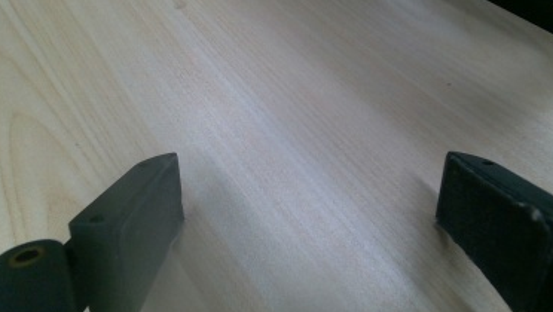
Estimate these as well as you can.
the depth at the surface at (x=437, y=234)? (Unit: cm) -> 9.8 cm.
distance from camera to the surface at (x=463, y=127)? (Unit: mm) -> It's 116 mm away.
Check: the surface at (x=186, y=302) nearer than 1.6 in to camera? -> No.
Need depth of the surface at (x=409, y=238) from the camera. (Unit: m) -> 0.098 m, roughly.
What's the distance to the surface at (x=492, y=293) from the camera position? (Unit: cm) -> It's 9.0 cm away.
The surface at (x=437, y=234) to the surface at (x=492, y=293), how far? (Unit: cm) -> 2.0 cm
